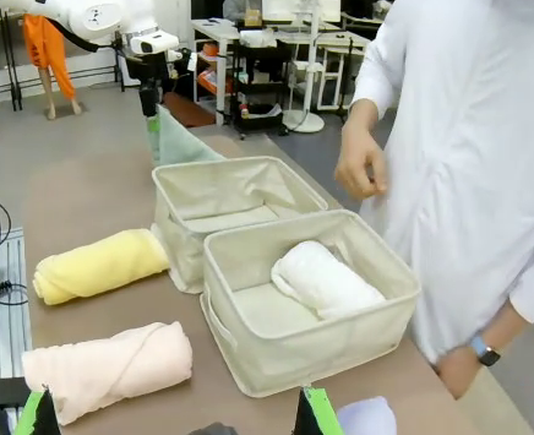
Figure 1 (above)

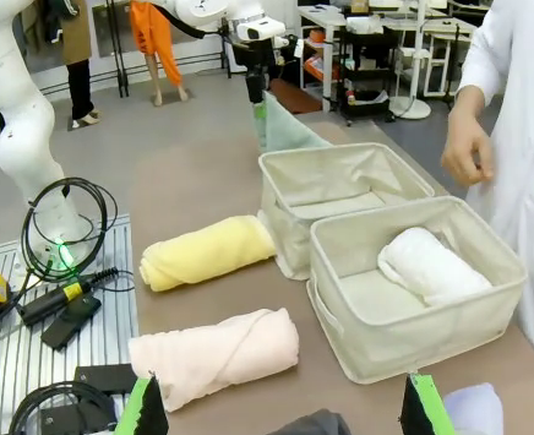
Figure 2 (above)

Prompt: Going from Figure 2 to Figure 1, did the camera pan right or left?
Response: Right

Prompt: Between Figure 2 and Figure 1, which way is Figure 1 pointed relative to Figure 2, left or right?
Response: Right

